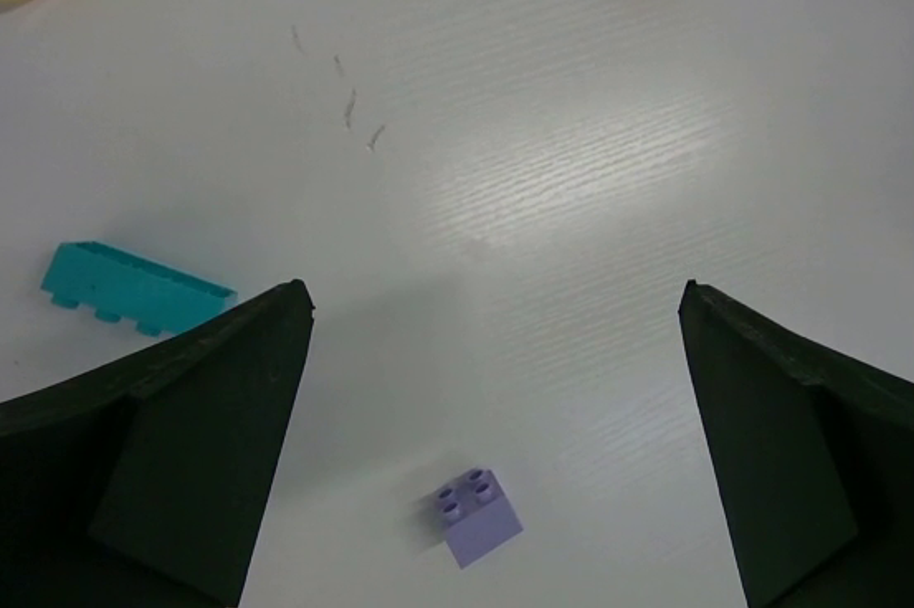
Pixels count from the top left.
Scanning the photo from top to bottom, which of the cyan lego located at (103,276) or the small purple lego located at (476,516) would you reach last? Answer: The small purple lego.
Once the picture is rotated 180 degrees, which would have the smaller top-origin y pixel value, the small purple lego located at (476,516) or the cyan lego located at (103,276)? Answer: The small purple lego.
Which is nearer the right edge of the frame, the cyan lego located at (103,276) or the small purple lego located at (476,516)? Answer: The small purple lego.
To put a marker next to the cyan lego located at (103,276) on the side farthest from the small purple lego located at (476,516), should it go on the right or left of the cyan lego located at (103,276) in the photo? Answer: Left.
